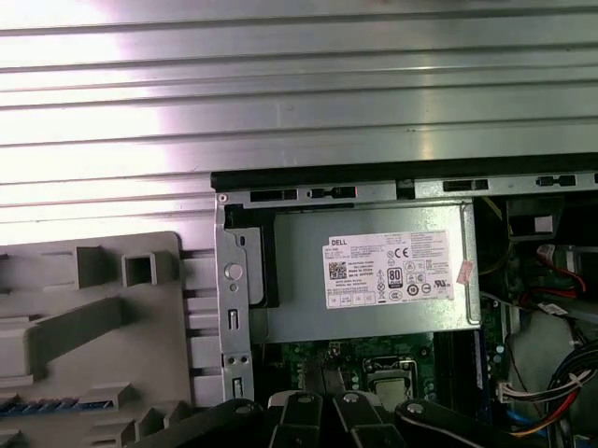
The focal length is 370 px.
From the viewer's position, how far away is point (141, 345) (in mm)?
365

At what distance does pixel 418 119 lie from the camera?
385 millimetres

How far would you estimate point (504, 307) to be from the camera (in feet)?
1.224

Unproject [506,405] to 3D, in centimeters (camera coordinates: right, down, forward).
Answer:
(19.8, 16.7, 34.7)

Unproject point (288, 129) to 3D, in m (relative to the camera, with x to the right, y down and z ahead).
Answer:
(-0.010, -0.103, 0.381)

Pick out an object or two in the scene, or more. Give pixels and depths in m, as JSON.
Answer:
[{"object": "grey power supply", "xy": [363, 280], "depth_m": 0.221}, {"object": "grey fixture", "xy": [93, 316], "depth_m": 0.319}, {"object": "slatted table", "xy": [279, 92], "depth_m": 0.382}]

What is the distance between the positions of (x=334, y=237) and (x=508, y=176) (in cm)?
10.8

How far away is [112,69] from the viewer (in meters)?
0.379

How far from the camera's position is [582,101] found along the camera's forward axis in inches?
15.28

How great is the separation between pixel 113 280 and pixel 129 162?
4.72 inches

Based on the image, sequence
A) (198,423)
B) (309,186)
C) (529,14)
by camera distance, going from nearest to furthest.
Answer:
(198,423) < (309,186) < (529,14)

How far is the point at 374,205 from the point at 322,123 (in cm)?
18.9

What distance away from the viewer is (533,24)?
389 millimetres

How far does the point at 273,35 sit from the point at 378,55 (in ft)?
0.368

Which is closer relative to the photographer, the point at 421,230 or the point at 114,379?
the point at 421,230

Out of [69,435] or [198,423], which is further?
[69,435]

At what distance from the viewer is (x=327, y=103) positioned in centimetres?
38.3

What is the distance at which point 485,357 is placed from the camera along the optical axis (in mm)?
334
